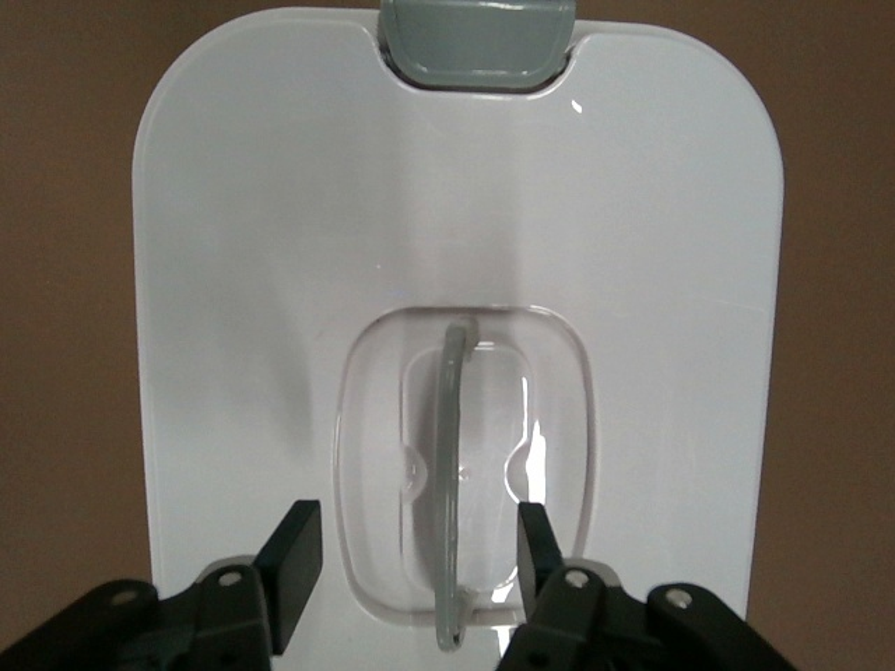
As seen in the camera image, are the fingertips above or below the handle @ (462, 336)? below
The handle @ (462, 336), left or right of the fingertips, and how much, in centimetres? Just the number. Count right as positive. 1.4
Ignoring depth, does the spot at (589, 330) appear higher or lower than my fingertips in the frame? higher
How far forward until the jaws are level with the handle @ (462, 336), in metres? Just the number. 0.033
